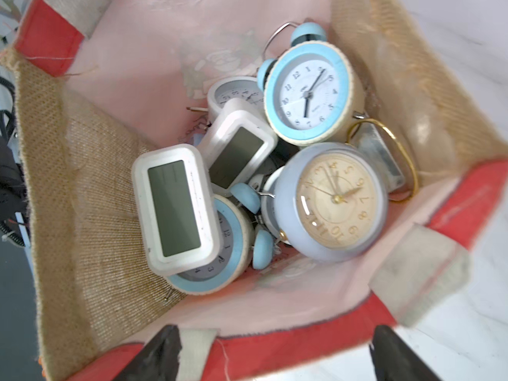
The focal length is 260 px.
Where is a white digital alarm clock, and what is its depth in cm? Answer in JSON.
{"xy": [181, 232], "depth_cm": 19.4}
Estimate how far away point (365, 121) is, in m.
0.210
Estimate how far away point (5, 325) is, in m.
0.399
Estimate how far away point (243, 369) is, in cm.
12.1
